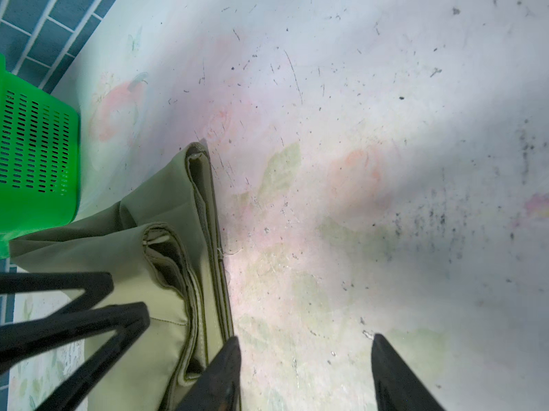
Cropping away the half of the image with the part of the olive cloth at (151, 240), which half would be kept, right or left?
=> Right.
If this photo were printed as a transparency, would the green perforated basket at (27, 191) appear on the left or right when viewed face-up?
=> Left.
